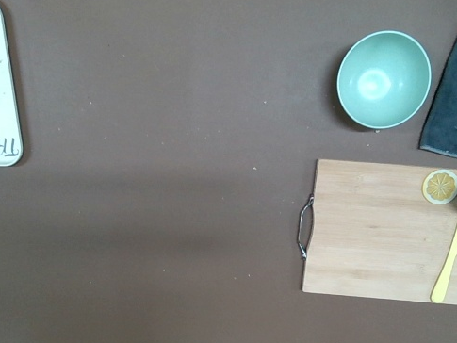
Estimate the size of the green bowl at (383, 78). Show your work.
True size ~ 13.4 cm
Opposite edges: (351, 47), (415, 111)
Size in pixels = sqrt((415 - 351)**2 + (111 - 47)**2) = 91 px
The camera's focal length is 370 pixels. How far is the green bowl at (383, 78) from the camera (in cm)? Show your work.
Depth = focal length * true size / size in pixels = 370 * 13.4 / 91 = 54.5 cm
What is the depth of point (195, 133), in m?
0.61
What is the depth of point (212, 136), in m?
0.61
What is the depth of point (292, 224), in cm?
63.8
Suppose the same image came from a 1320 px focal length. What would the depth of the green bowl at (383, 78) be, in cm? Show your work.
Depth = focal length * true size / size in pixels = 1320 * 13.4 / 91 = 194.4 cm
